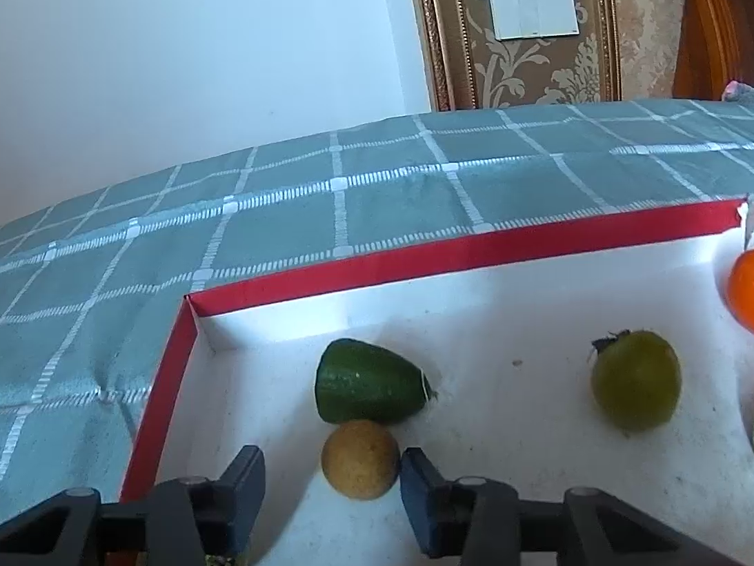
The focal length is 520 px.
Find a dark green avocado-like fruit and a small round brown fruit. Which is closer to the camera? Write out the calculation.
Dark green avocado-like fruit: at (370, 382), depth ≈ 17.9 cm
Small round brown fruit: at (361, 460), depth ≈ 15.6 cm
Compare the depths: 15.6 < 17.9
Answer: small round brown fruit
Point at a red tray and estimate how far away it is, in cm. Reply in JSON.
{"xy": [489, 250], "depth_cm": 23.1}
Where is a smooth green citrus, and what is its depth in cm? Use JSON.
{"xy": [635, 391], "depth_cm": 15.3}
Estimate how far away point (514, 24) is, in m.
0.673
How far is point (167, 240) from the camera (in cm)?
38.5
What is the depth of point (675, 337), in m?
0.195
